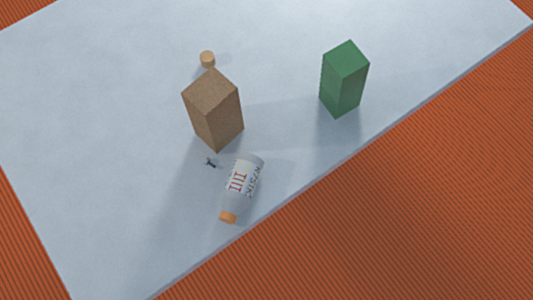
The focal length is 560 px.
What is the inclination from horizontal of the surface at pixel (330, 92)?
90°.
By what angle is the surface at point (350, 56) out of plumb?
90°.
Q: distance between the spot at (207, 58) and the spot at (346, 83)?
0.306 m.
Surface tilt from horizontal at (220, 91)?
0°.
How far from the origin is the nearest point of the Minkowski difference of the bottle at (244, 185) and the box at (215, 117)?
0.037 m.
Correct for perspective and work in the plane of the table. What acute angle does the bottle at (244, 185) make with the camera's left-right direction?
70°.
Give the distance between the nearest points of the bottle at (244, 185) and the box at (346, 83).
0.165 m.
